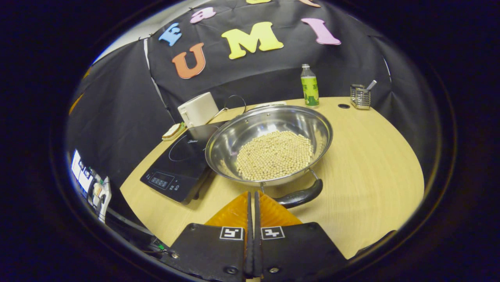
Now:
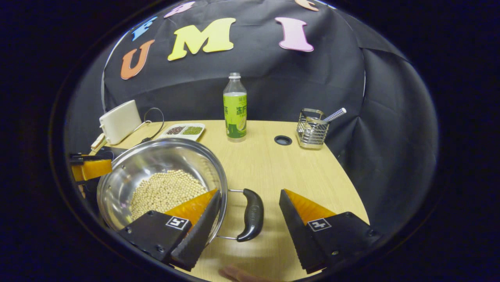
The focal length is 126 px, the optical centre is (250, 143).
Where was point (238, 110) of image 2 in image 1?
[313, 86]
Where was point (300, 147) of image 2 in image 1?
[357, 108]
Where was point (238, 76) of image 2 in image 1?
[307, 66]
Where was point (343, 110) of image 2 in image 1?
[375, 81]
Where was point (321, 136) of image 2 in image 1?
[367, 99]
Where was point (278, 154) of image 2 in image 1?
[345, 113]
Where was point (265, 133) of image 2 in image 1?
[330, 103]
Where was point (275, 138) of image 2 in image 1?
[339, 105]
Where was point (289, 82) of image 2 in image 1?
[333, 67]
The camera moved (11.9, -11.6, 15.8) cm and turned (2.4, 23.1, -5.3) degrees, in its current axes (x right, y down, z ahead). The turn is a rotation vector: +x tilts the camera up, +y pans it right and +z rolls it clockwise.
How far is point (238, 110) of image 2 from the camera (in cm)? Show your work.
Match in image 1: (313, 86)
Lens distortion: too large to triangulate
Depth by eye ≈ 31.2 cm
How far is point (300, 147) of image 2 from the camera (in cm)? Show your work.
Match in image 1: (357, 108)
Lens distortion: too large to triangulate
Depth by eye ≈ 34.7 cm
